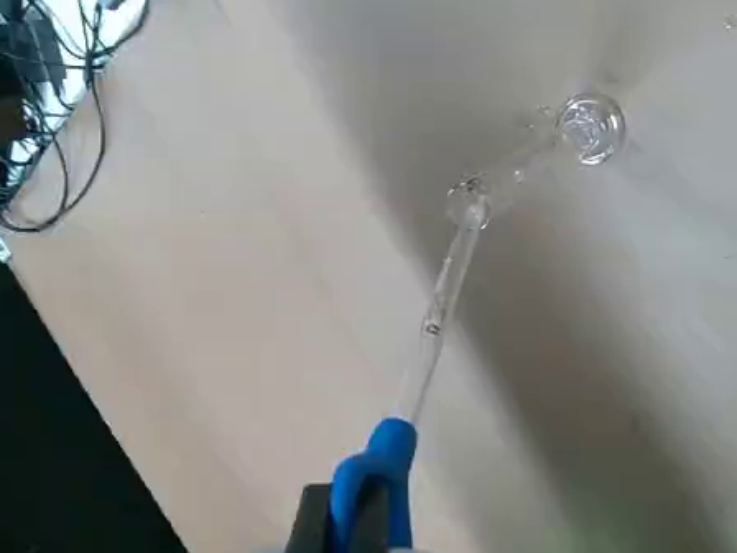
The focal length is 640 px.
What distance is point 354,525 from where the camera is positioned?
128 mm

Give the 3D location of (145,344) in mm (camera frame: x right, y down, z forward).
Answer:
(-383, 118, 1100)

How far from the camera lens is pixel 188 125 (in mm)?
835

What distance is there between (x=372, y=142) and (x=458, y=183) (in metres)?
0.106

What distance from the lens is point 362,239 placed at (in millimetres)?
741

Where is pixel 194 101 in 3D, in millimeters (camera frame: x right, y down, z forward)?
(-217, -220, 809)

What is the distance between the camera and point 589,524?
2.315 feet

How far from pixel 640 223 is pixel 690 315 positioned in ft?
0.310

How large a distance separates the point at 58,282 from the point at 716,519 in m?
1.113

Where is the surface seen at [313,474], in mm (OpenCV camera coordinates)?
(-84, 303, 967)

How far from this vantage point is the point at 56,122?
98.6 cm

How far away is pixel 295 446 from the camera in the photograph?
3.170ft

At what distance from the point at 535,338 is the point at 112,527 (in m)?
1.013

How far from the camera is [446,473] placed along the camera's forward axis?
80.3 cm

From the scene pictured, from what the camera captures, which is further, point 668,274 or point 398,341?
point 398,341

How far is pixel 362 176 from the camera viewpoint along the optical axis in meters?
0.707

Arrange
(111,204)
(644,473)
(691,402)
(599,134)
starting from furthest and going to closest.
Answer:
(111,204) > (644,473) > (691,402) > (599,134)

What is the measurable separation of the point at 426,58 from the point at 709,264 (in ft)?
1.036

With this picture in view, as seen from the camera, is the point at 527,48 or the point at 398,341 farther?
the point at 398,341

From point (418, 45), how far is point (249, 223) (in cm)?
34.0

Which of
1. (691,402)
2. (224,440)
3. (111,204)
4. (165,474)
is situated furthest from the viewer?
(165,474)

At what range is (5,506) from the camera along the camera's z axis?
1160 millimetres
